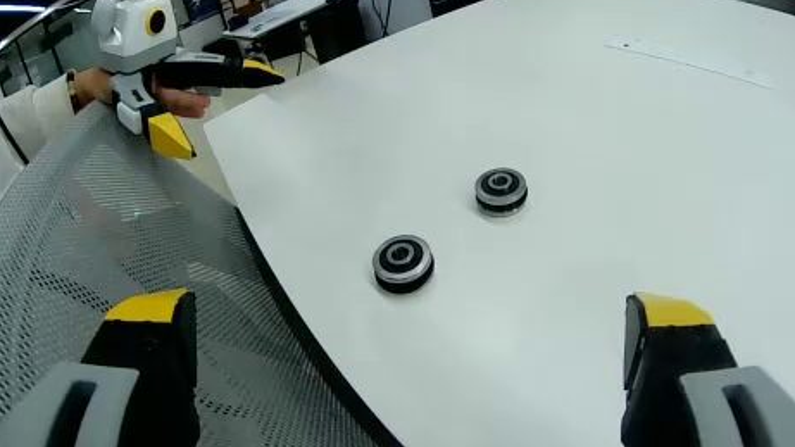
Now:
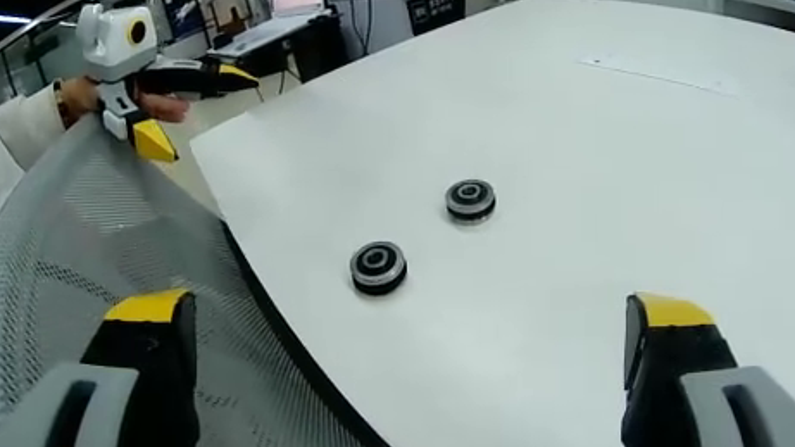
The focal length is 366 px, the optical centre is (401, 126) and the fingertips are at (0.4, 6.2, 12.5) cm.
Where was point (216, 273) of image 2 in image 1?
[230, 263]
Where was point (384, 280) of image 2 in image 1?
[409, 277]
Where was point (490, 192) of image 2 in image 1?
[522, 183]
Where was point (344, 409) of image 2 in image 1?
[357, 407]
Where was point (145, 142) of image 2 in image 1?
[161, 137]
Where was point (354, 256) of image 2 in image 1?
[377, 251]
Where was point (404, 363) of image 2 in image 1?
[430, 359]
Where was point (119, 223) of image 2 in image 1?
[134, 211]
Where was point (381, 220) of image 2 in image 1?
[405, 210]
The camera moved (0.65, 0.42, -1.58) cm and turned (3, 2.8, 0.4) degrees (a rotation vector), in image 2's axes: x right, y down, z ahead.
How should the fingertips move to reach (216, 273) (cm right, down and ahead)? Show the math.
Match in image 1: (230, 263)
Lens distortion: too large to triangulate
Estimated depth ≈ 27.8 cm
Right of the camera ≈ -16.6 cm
Down from the camera ≈ 13.2 cm
From the fingertips = (right, down, depth) - fingertips = (-16.6, 13.2, 27.8) - (0.4, 6.2, 12.5) = (-17.0, 7.0, 15.3) cm
Between the fingers? no
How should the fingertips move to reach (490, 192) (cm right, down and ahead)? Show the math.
Match in image 1: (522, 183)
Lens distortion: too large to triangulate
Estimated depth ≈ 30.2 cm
Right of the camera ≈ 7.6 cm
Down from the camera ≈ 5.6 cm
From the fingertips = (right, down, depth) - fingertips = (7.6, 5.6, 30.2) - (0.4, 6.2, 12.5) = (7.2, -0.6, 17.7) cm
Between the fingers? no
